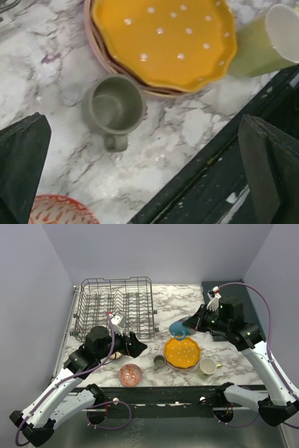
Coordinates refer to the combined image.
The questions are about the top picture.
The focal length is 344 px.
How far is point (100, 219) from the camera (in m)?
0.38
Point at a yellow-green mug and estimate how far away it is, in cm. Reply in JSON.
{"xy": [274, 39], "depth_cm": 46.5}
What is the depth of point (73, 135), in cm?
39.4
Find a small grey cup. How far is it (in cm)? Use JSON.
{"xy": [114, 106], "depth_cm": 42.1}
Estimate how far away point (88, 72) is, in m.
0.42
